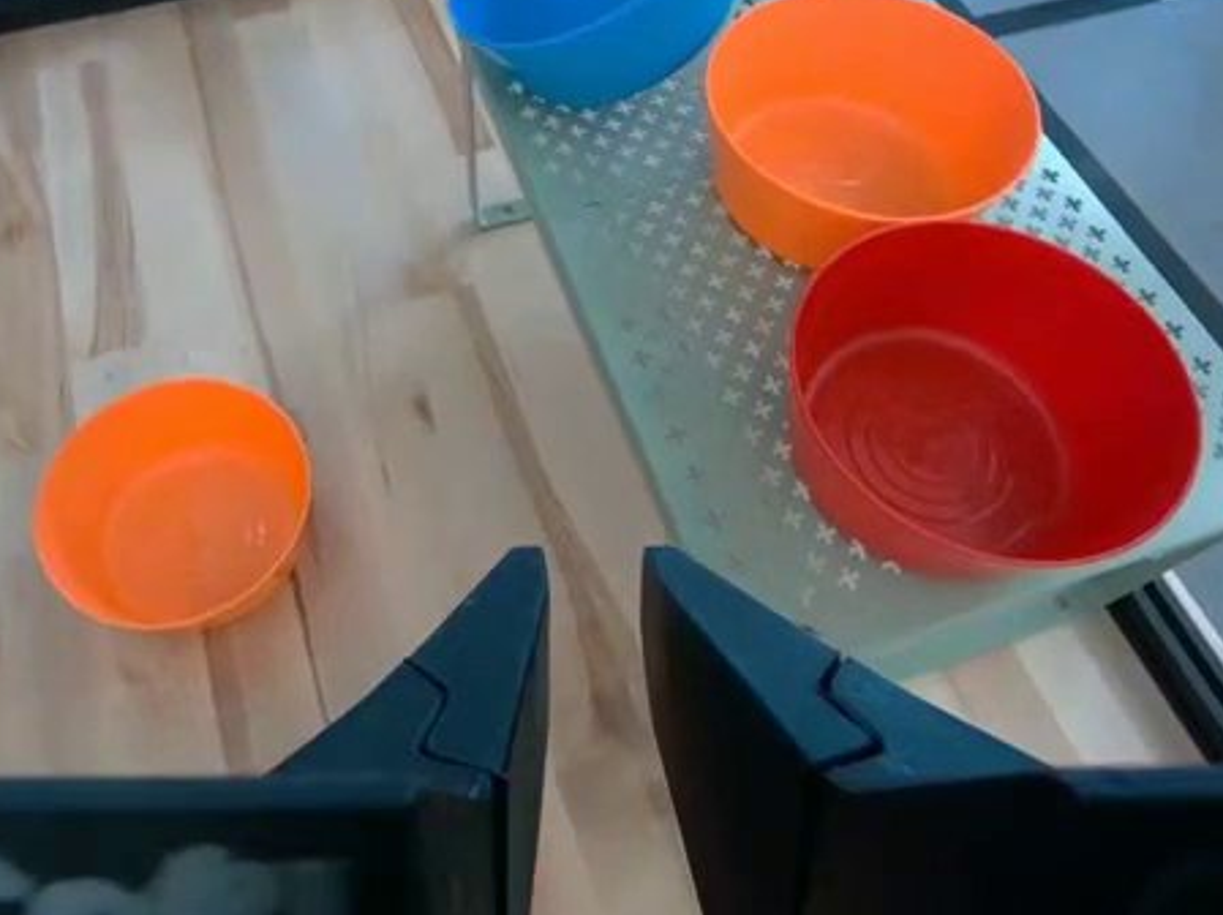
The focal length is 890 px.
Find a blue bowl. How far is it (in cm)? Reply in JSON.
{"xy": [524, 4], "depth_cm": 38.2}
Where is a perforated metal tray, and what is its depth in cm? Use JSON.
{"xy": [682, 295], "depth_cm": 33.4}
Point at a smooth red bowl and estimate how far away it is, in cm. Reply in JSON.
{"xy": [990, 404], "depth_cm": 30.5}
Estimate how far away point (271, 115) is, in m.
0.56
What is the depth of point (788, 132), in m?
0.36
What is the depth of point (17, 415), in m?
0.46
